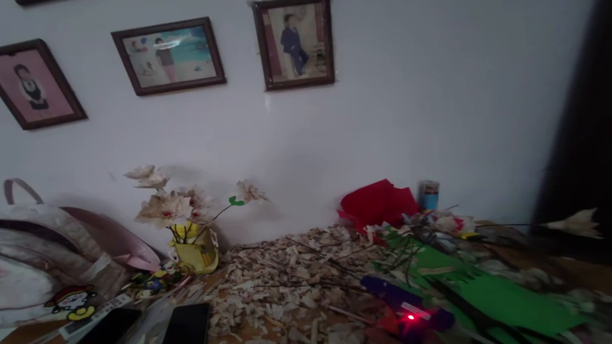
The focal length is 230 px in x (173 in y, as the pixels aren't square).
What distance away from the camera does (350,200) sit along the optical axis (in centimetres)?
67.4

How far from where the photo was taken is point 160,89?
1.610ft

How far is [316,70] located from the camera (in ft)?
1.809

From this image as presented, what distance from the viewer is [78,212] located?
0.495m

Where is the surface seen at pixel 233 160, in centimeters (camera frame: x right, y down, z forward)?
(-19.1, -4.0, 59.5)

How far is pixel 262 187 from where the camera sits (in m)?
0.620

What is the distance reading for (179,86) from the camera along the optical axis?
19.66 inches

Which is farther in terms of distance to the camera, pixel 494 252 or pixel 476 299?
pixel 494 252

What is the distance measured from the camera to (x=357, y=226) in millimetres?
565

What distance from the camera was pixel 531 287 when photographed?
463 mm

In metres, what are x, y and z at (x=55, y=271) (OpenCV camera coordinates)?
(-0.452, 0.241, 0.318)

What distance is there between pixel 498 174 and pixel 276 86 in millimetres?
667

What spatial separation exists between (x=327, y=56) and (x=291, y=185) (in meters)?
0.389

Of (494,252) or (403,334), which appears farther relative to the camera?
(494,252)

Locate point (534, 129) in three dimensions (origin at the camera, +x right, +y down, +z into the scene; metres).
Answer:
(0.580, -0.138, 0.761)

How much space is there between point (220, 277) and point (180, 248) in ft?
0.444

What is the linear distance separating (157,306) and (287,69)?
2.375 ft

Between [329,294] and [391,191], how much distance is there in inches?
15.75

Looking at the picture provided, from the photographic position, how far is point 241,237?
62.8 centimetres

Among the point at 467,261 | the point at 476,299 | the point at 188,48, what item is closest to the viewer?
the point at 476,299

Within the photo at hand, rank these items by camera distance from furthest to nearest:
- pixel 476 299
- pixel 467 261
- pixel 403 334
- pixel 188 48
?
pixel 467 261
pixel 188 48
pixel 476 299
pixel 403 334

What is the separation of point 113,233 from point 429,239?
798 mm
